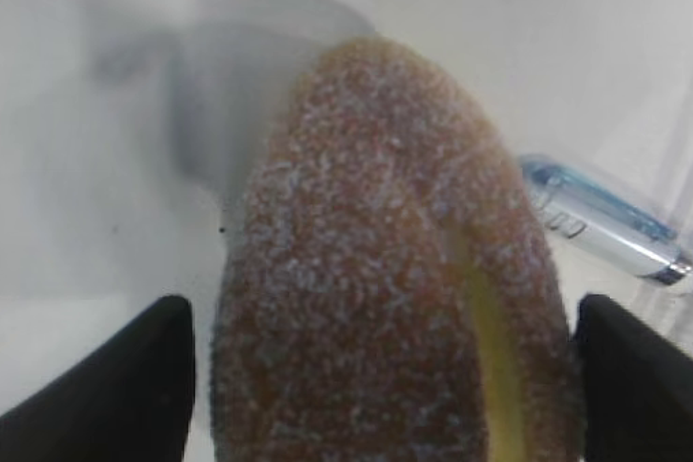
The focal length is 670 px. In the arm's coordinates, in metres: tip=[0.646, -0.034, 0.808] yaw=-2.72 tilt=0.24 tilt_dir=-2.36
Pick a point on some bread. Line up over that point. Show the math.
Bread: at (394, 376)
Where the gripper would land: (382, 343)
Offset right in the picture ~ -0.004 m
Offset up in the picture ~ 0.010 m, ignoring height (the point only appears below the landing spot because of the viewpoint)
Picture right, in the arm's axes = (cos(yaw), sin(yaw)) = (cos(-2.72), sin(-2.72)) = (-0.912, -0.409)
Picture up, in the arm's axes = (-sin(yaw), cos(yaw)) = (0.409, -0.912)
Move = offset right * picture right + offset up * picture up = -0.004 * (-0.912, -0.409) + 0.010 * (0.409, -0.912) = (0.008, -0.007) m
Goal = tip + move = (0.646, -0.034) + (0.008, -0.007) = (0.654, -0.041) m
Length of the move = sqrt(0.008**2 + (-0.007)**2) = 0.011 m
Lined up before the move (within 0.02 m)? 0.011 < 0.02, so yes
